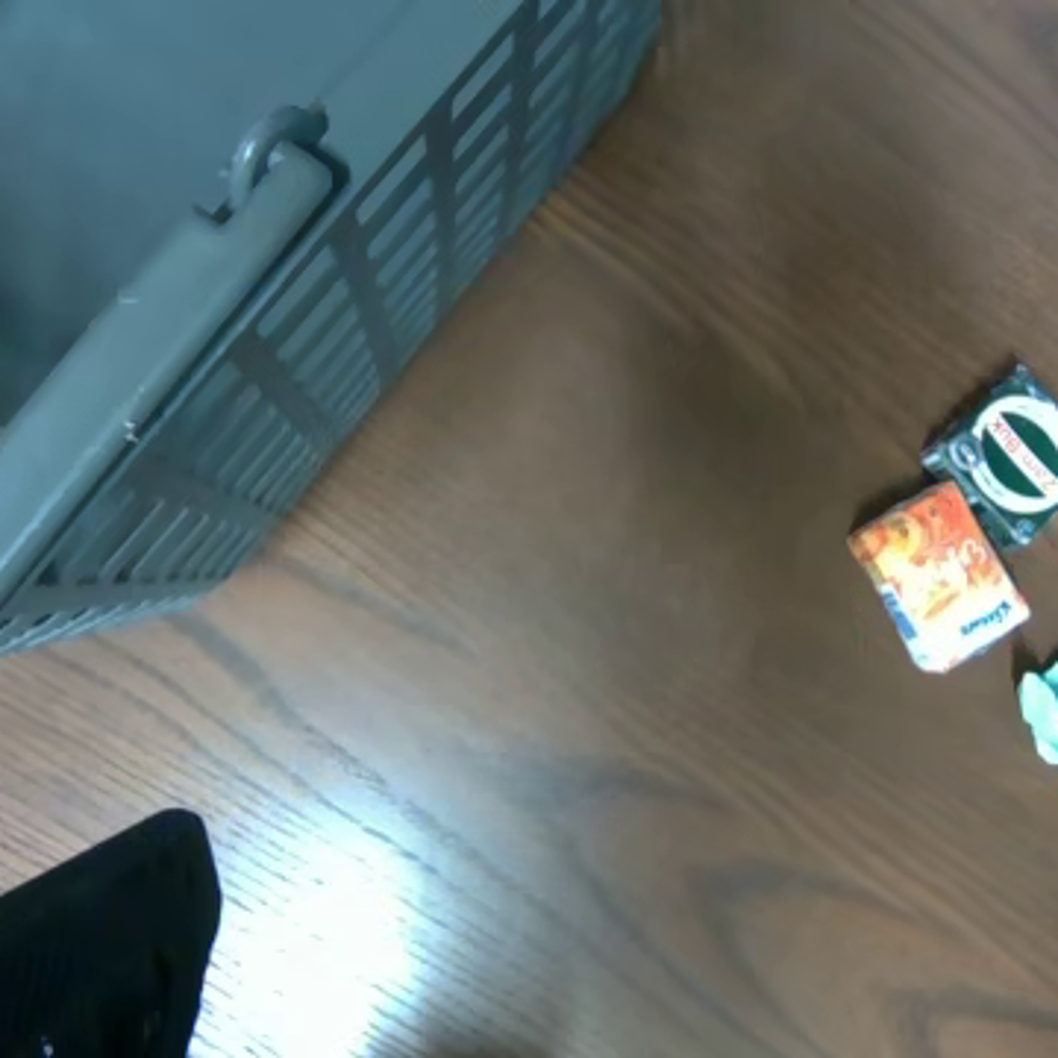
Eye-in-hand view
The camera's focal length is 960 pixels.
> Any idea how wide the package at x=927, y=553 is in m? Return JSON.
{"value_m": 0.054}
